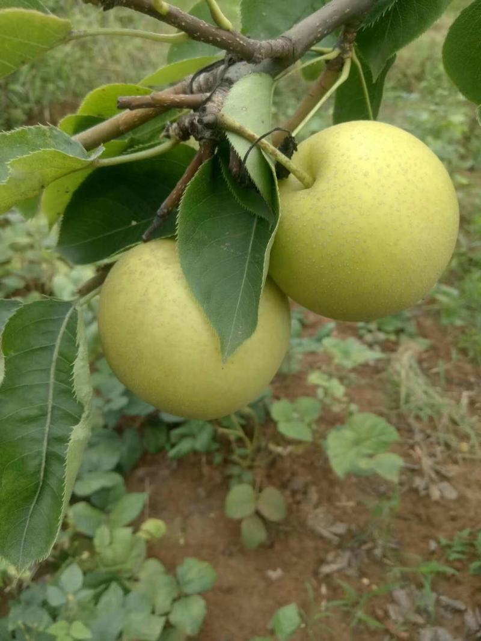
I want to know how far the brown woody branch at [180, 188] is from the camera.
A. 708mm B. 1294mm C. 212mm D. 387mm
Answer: D
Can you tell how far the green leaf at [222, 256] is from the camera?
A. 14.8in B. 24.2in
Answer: A
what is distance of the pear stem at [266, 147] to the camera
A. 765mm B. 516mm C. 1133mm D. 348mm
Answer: D
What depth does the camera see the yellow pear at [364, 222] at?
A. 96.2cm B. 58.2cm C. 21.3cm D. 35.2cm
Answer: D
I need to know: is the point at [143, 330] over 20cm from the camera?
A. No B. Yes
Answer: B
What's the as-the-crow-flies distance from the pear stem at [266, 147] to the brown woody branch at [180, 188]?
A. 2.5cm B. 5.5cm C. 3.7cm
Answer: B
